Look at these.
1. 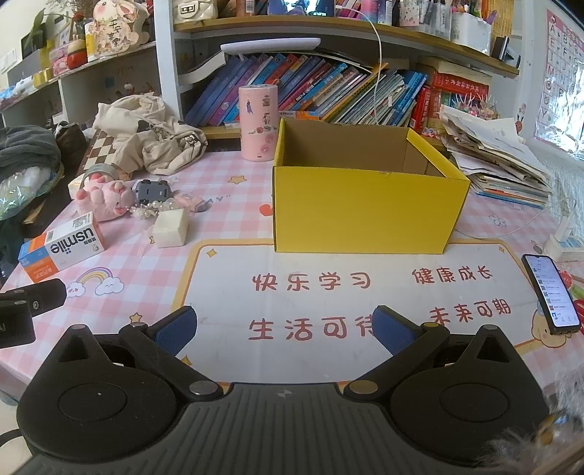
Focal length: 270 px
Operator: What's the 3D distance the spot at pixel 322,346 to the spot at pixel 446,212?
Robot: 224 millimeters.
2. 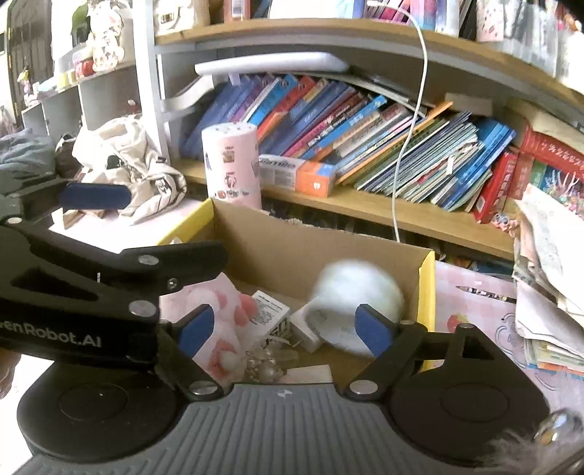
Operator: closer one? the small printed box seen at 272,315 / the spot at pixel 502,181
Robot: The small printed box seen at 272,315.
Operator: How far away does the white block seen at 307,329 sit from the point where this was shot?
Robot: 251 millimeters.
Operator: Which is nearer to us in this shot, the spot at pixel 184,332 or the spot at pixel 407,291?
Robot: The spot at pixel 184,332.
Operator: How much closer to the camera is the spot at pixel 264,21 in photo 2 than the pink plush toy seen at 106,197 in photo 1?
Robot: 80 millimeters.
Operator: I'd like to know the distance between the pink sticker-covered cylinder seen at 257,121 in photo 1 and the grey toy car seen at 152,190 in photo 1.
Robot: 254 millimeters.
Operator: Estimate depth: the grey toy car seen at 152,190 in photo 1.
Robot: 397 millimeters.
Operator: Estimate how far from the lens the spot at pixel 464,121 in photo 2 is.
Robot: 330 millimeters.
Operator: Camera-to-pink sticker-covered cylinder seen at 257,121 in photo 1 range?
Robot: 513 millimeters.
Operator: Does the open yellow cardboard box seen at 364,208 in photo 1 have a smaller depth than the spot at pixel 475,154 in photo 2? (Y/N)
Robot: Y.
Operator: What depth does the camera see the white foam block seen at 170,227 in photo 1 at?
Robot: 345 millimeters.
